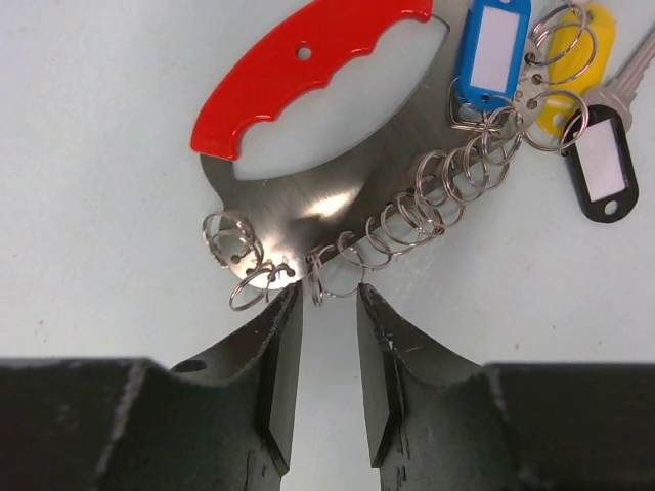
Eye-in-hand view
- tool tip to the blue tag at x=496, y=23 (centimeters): 12
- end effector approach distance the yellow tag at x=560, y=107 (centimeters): 6
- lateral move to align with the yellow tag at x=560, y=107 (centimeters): 9 to the right
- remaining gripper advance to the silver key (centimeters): 7
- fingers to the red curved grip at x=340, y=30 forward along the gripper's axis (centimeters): 9
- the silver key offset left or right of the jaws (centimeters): 12 to the right
